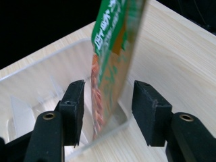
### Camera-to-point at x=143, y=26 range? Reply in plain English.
Around 37.5 centimetres.

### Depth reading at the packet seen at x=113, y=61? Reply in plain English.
It's about 12.5 centimetres away.

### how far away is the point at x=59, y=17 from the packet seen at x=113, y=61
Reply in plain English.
Straight line: 73.0 centimetres.

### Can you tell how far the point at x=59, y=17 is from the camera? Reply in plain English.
Its depth is about 73.3 centimetres.

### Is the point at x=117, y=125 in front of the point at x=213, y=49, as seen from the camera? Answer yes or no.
yes

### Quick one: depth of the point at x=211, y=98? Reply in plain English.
Looks like 26.6 centimetres.

